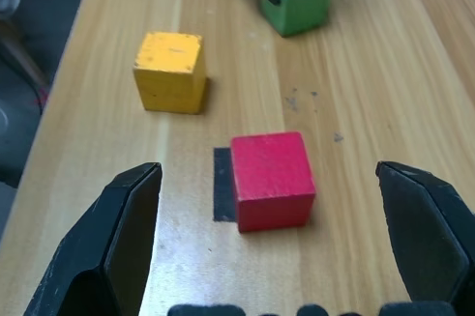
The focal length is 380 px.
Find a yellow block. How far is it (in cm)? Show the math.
Location: (169, 65)
Opposite edges: (167, 111), (172, 33)
Size in the image = √((172 − 167)² + (111 − 33)²) = 78 px
Actual size ≈ 5.3 cm
Distance from the camera = focal length × actual size ÷ size in the image = 380 × 5.3 ÷ 78 = 25.8 cm
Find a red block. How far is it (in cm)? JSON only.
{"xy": [272, 175], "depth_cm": 19.4}
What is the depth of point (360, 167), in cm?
24.4
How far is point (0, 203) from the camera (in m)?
1.03
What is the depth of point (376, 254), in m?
0.21
